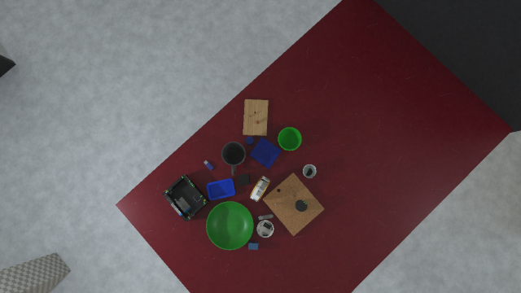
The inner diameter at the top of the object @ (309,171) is 1.7 inches.
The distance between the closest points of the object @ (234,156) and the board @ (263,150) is 0.5 inches.
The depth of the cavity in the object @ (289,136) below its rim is 1.5 inches.
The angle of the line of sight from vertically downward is 8°.
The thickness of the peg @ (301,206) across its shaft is 1.5 inches.
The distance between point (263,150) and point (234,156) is 4.2 inches.
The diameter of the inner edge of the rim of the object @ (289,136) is 2.9 inches.
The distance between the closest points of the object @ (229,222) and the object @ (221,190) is 0.8 inches.
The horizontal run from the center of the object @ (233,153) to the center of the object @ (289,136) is 7.7 inches.
